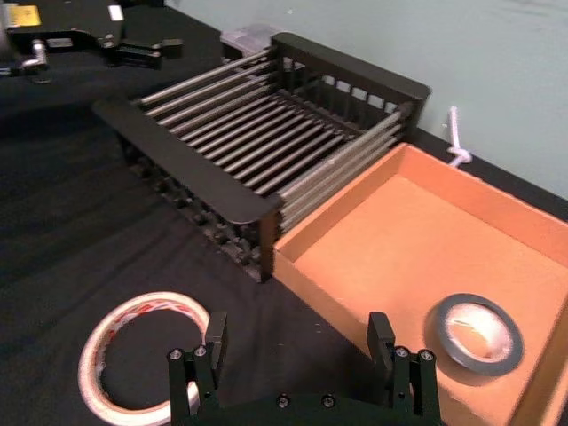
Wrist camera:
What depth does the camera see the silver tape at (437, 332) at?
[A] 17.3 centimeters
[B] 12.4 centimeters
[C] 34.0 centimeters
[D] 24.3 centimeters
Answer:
[D]
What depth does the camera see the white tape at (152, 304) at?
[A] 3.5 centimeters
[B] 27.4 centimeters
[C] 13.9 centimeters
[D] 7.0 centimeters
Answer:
[B]
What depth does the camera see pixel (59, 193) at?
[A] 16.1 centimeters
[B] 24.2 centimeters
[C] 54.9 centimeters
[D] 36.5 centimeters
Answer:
[D]
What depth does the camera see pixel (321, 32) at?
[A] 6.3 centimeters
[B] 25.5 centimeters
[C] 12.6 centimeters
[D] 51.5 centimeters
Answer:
[D]
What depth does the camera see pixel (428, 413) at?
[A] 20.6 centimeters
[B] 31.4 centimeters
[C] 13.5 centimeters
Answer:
[C]
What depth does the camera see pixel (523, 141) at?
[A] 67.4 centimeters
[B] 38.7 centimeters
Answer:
[B]
